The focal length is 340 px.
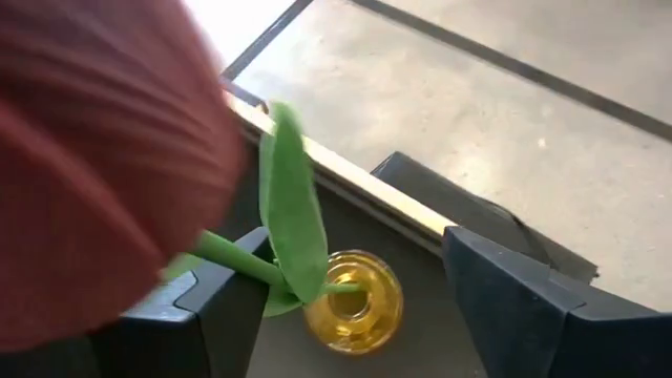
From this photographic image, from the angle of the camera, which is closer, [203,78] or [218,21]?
[203,78]

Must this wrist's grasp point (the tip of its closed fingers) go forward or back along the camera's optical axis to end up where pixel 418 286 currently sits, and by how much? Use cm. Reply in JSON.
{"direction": "forward", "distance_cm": 21.8}

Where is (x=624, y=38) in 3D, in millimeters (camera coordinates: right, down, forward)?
(1224, -626, 1422)

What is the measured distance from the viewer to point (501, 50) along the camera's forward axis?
1440mm

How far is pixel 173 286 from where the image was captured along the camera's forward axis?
0.066m

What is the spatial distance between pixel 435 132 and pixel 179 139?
1.327m

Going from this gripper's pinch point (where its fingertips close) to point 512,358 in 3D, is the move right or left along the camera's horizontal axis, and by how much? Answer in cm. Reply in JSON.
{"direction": "right", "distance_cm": 2.9}

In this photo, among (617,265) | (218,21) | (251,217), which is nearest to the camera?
(251,217)

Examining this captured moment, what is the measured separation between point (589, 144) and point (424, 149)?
2.002ft

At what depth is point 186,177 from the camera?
66mm

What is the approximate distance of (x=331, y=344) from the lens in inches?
9.71

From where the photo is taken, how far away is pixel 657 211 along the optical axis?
1.147 metres

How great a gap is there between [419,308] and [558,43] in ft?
5.222

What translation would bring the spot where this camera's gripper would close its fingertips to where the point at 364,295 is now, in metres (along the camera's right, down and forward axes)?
(0.011, 0.059, 0.133)

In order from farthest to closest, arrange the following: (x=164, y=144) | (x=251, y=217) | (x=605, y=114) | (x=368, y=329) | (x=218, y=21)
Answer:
(x=218, y=21), (x=605, y=114), (x=251, y=217), (x=368, y=329), (x=164, y=144)

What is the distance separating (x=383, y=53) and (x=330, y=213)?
4.227ft

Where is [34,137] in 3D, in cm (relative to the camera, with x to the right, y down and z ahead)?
(-4.4, -0.7, 5.0)

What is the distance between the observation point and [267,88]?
4.733 ft

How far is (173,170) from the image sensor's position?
2.54 inches

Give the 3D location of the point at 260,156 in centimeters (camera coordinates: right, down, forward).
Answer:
(-8.2, -3.3, 38.2)

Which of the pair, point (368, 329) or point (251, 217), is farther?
point (251, 217)

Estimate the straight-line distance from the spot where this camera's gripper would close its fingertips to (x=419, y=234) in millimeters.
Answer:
238

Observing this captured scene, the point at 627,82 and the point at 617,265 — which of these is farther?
the point at 627,82

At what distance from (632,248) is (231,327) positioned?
1.448m

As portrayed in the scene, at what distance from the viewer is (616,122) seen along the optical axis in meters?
1.280

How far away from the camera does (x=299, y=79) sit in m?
1.451

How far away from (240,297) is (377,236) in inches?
11.11
